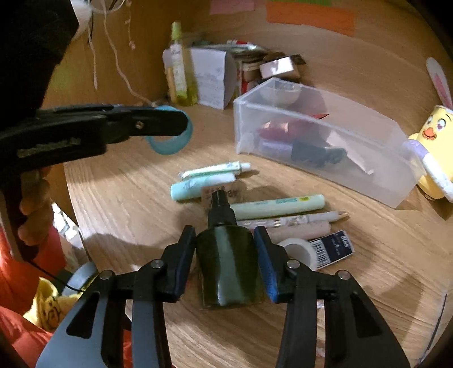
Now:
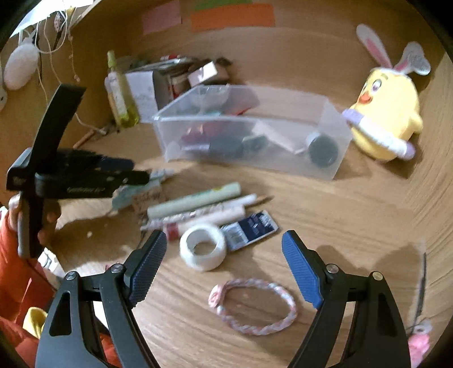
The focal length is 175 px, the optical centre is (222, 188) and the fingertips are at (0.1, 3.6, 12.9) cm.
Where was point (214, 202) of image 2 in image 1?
[299, 212]
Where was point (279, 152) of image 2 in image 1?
[352, 169]
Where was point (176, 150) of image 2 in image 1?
[249, 143]
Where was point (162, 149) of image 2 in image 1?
[236, 139]
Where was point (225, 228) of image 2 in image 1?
[311, 245]
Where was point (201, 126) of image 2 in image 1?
[286, 124]
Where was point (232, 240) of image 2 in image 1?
[317, 258]
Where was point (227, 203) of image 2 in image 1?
[312, 216]
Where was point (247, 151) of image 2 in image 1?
[327, 162]
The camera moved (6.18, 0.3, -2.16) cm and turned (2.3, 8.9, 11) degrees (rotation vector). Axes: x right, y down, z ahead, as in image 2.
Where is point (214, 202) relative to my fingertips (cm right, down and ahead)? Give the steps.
Match in image 1: (299, 212)
Lens distortion: too large to triangulate
Depth by eye ~ 18.9 cm
Right of the camera = (x - centre x) * depth / focal length = (214 - 222) * 18.9 / 175 = -0.9 cm
Down from the camera = (y - centre y) * depth / focal length = (202 - 188) * 18.9 / 175 = 1.5 cm
From the fingertips = (right, down, depth) - fingertips = (-0.9, 1.5, 18.9) - (0.1, 3.6, 12.9) = (-1.0, -2.1, 6.0) cm
If I closed now, would that point be between the fingertips? no
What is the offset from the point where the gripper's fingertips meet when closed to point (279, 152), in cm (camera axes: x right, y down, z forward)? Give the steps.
Match in image 1: (352, 169)
Lens distortion: too large to triangulate
Depth by eye ~ 20.4 cm
Right of the camera ~ 6.9 cm
Down from the camera ~ -4.4 cm
From the fingertips = (right, down, depth) - fingertips = (6.9, -4.4, 20.4) - (0.1, 3.6, 12.9) = (6.8, -8.0, 7.5) cm
If I closed now, would that point be between the fingertips? no
